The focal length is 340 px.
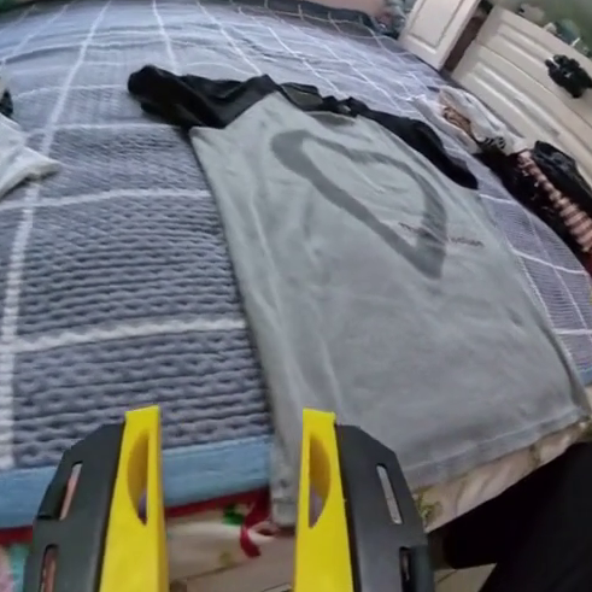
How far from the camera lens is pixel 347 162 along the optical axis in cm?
61.5

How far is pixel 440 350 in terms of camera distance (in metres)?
0.39

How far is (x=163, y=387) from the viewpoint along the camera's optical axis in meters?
0.24

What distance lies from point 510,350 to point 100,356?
541mm

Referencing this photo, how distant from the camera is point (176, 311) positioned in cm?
29.1

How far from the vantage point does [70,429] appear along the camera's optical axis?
19.3 centimetres

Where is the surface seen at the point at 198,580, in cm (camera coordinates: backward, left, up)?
(-18.0, 6.7, -20.6)

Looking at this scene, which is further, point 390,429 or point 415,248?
point 415,248

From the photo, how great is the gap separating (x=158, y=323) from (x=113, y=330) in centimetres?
3.9

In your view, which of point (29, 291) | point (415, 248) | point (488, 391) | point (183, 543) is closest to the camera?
point (183, 543)

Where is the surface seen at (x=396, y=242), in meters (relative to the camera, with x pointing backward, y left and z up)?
(-0.502, -0.145, 0.082)

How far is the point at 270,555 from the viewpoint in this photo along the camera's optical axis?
20.3 cm

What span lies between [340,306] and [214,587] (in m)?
0.29

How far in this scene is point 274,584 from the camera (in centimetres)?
20.6

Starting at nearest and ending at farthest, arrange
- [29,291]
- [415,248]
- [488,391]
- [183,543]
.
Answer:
[183,543] < [29,291] < [488,391] < [415,248]

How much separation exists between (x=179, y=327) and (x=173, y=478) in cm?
13.1

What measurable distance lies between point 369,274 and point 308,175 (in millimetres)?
198

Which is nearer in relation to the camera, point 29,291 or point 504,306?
point 29,291

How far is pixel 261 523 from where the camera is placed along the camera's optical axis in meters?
0.21

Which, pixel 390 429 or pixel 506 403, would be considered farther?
pixel 506 403

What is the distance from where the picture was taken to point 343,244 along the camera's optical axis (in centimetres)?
44.2

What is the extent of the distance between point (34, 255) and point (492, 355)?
0.56 m

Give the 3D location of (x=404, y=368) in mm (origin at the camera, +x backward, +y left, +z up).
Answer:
(-348, -116, -70)
